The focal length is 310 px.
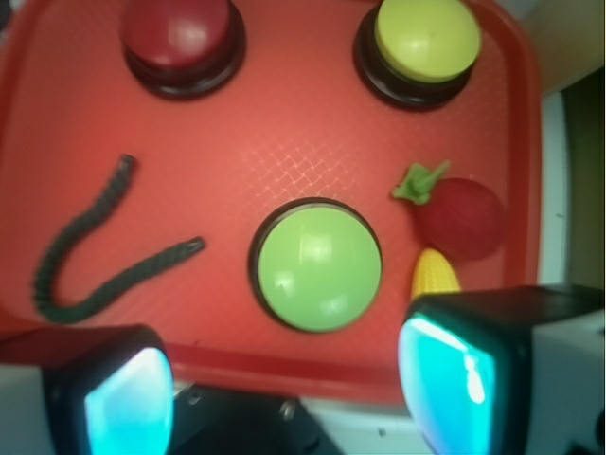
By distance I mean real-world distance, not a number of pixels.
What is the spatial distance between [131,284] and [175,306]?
0.106ft

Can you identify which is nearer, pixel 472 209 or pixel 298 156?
pixel 472 209

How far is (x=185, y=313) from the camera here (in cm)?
20.8

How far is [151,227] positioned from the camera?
21.0 cm

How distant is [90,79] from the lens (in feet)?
0.707

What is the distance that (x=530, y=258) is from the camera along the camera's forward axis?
20.1 cm

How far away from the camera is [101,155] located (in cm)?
21.2

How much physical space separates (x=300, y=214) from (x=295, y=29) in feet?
0.473

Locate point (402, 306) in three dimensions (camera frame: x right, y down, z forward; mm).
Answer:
(78, 51, 210)

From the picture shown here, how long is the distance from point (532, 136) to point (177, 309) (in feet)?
0.902

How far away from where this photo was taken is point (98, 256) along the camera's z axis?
0.209m

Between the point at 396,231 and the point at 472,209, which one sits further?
the point at 396,231

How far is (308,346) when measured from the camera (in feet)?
0.684

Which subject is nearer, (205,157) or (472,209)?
(472,209)

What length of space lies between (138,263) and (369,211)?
6.19 inches

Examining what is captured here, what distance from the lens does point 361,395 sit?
0.192m

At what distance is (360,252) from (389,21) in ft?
0.486

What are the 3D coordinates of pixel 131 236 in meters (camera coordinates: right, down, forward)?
(-0.107, 0.003, 0.210)

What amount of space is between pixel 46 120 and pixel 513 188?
0.340 metres

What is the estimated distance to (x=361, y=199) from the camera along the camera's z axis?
0.699ft

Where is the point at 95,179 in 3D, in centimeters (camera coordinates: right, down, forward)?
(-13.4, -3.6, 21.1)
